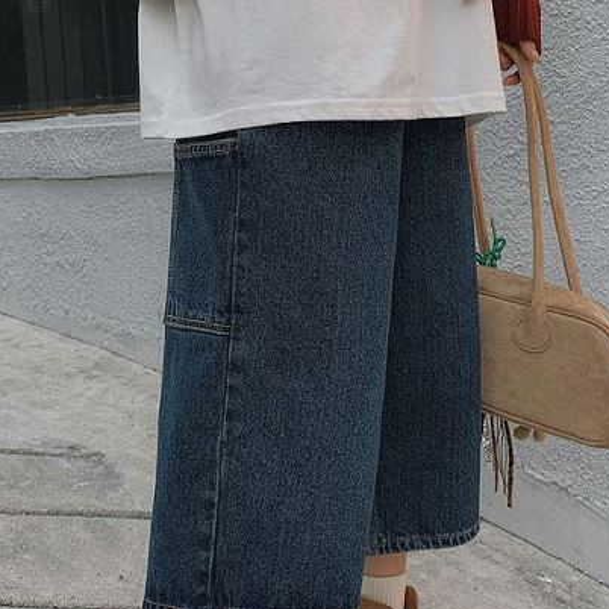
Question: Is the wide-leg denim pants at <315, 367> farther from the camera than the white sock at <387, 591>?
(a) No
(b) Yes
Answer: a

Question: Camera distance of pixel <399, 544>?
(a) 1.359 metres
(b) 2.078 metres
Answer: b

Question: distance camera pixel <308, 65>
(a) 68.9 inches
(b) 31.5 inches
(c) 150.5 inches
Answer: a

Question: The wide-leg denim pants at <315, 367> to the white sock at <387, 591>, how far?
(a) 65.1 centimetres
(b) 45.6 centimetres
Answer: b

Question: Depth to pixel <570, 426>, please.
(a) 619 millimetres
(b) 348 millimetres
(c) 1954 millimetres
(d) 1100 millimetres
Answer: c

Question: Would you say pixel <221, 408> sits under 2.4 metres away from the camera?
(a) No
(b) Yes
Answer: b

